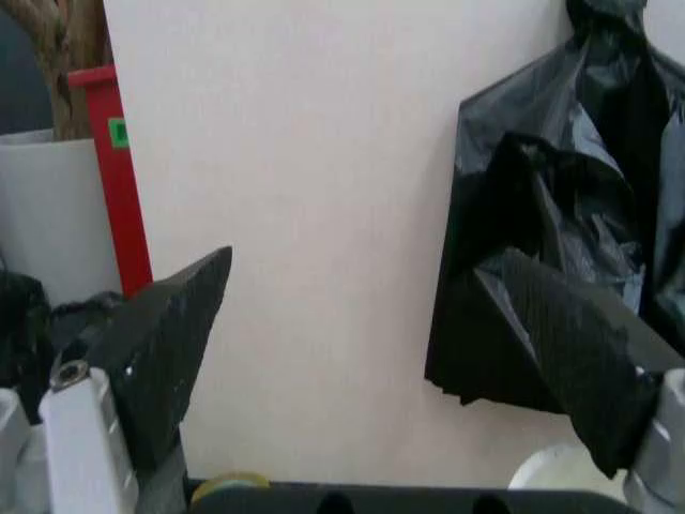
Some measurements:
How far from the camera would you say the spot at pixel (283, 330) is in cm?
~53.8 cm
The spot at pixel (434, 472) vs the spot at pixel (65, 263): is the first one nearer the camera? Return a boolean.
true
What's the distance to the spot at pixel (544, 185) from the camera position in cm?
~34.0 cm
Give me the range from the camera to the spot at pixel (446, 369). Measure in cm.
~47.2 cm
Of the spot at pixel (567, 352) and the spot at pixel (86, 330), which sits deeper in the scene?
the spot at pixel (86, 330)
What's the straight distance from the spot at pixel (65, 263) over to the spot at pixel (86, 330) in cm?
~14.4 cm
